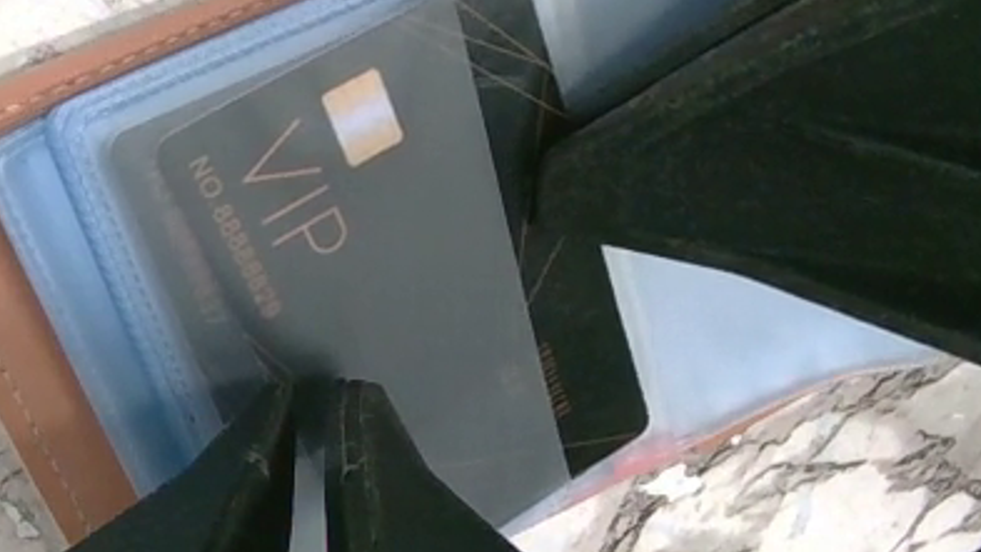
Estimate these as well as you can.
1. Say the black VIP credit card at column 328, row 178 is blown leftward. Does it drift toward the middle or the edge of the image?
The edge
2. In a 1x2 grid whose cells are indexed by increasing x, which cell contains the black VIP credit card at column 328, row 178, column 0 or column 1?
Column 0
